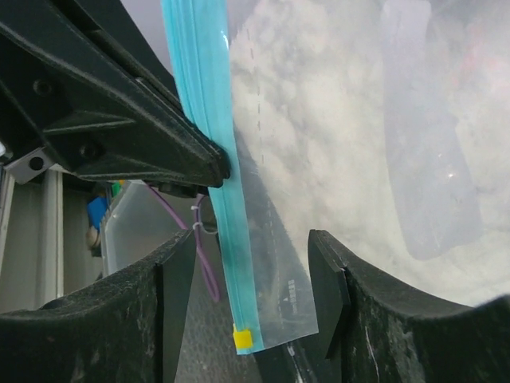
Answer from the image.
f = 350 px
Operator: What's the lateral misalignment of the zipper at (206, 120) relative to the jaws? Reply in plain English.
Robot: 0.013 meters to the left or so.
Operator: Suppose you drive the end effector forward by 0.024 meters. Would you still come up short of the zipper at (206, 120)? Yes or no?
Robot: No
